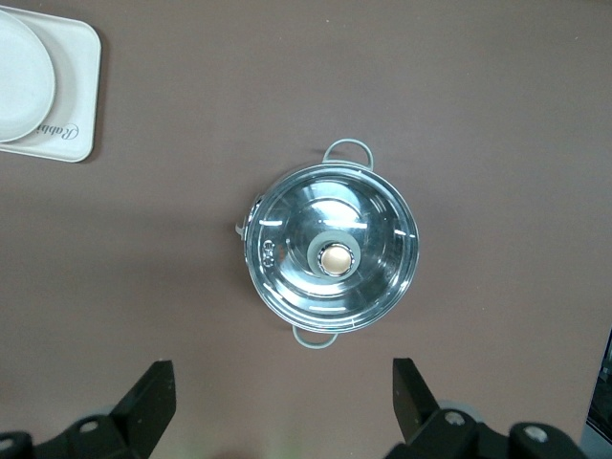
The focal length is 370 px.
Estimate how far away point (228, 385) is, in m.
0.682
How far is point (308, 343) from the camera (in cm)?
64.9
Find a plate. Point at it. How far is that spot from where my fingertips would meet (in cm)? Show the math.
Where the fingertips would meet: pixel (283, 365), depth ~ 16.4 cm
Plate: pixel (20, 76), depth ~ 59.2 cm
Ahead = object depth - fingertip depth = 59.2 - 16.4 = 42.8 cm
Right of the fingertips ~ -45.3 cm
Down from the fingertips ~ -30.8 cm
Total distance = sqrt(ahead**2 + right**2 + down**2) = sqrt(42.8**2 + (-45.3)**2 + (-30.8)**2) = 69.5 cm
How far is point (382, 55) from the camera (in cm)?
60.5
